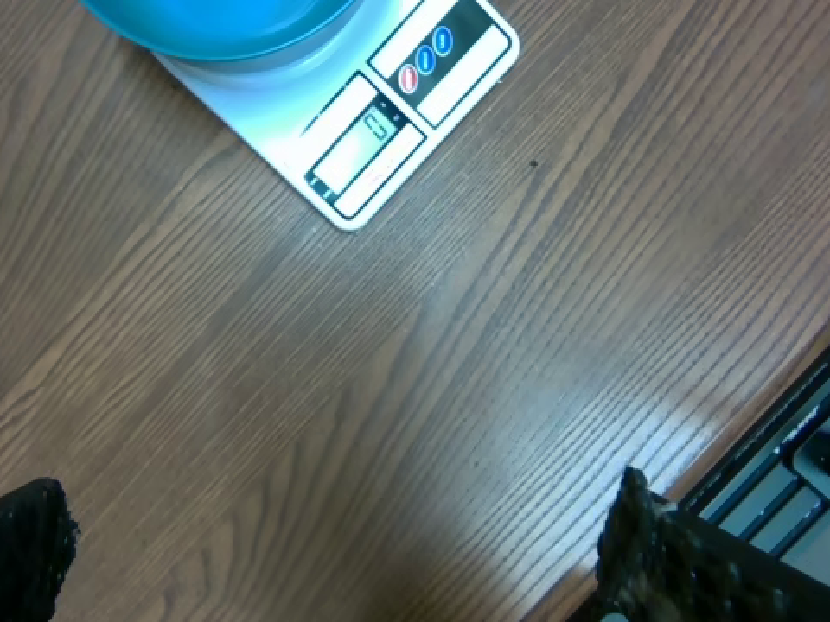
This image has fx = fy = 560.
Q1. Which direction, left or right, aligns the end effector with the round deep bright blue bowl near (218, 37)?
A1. Left, I think.

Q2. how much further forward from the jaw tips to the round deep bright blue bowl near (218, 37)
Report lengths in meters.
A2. Still 0.222 meters.

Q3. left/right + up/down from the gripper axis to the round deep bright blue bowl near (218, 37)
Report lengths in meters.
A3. Move the gripper 0.060 meters left and 0.073 meters up.

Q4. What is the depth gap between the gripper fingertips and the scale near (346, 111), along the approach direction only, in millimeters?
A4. Roughly 273 millimeters ahead of the tips.

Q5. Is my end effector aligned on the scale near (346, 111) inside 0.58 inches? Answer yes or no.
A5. No

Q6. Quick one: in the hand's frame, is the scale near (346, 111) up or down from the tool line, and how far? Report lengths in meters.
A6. The gripper's vertical error to the scale near (346, 111), expressed in its own frame, is 0.033 meters up.

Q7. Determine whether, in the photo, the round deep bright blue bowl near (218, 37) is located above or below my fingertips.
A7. In the photo, the round deep bright blue bowl near (218, 37) is above the fingertips.

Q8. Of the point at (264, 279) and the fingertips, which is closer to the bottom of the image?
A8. The fingertips are nearer the bottom of the image than the point at (264, 279).

